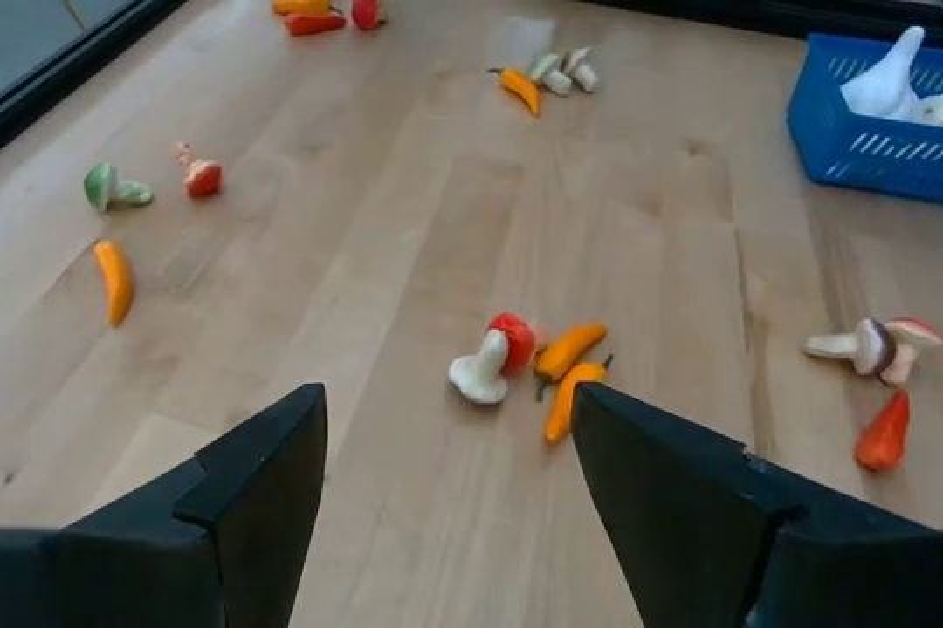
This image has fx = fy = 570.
> Quick check: if the gripper pushes 30 centimetres straight ahead, do the fingertips stop short of the red-capped mushroom @ (x=917, y=337)? True or false?
False
> Does the red pepper @ (x=877, y=454) have to move left or right to be centred horizontally in the picture?
Left
> which way should the gripper go, right or left, to line up with the red-capped mushroom @ (x=917, y=337)?
Right
> In the frame, which way do you look from the red-capped mushroom @ (x=917, y=337) to find the red pepper @ (x=877, y=454): down or up?
Down
